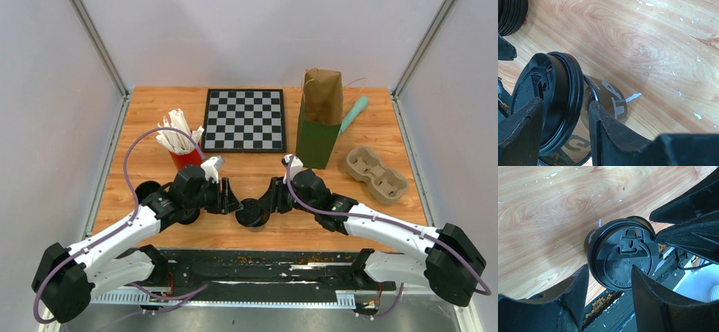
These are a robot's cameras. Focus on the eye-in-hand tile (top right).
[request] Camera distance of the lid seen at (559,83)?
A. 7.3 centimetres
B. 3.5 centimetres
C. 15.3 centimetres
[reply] C.
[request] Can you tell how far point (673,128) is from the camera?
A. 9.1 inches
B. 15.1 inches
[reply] A.
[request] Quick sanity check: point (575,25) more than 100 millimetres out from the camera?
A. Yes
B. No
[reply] A.
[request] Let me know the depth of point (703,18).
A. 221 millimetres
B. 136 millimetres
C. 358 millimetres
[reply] A.
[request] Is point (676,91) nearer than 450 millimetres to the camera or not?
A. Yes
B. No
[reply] A.
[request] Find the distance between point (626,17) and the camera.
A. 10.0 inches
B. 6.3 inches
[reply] A.
